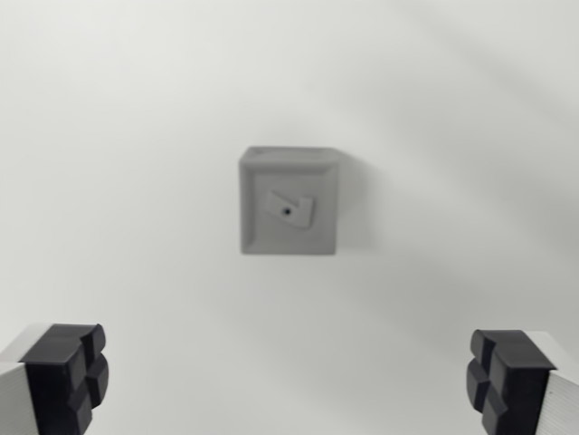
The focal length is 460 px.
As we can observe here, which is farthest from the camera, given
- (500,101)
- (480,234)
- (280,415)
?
(280,415)

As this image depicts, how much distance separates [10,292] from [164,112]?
0.165 metres

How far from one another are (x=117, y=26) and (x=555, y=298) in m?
0.334

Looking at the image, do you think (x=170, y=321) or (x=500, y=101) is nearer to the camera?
(x=500, y=101)

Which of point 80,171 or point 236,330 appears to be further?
point 236,330

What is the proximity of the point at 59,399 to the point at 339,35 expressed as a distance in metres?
0.243

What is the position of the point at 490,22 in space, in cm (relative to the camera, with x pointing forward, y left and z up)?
(27.2, -11.4, 11.6)

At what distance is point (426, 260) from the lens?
0.312m

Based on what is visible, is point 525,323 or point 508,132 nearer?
point 508,132

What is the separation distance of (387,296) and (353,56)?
160mm

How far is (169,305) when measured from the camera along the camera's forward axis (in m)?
0.318

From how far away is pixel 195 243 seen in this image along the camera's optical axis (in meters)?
0.307

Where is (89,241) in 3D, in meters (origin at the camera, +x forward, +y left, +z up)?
(0.305, 0.138, -0.015)

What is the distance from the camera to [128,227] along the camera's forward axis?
0.994ft

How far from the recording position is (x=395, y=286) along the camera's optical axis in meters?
0.316

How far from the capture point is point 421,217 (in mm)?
303

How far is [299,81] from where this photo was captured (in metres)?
0.279

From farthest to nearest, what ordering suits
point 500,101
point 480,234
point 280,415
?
point 280,415 → point 480,234 → point 500,101

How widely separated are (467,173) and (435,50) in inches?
3.11

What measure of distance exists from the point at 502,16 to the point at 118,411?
1.211 ft

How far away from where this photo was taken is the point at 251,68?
0.909 feet

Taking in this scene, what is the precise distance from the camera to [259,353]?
32.9 centimetres

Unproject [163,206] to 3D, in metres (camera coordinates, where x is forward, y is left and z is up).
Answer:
(0.299, 0.088, 0.008)
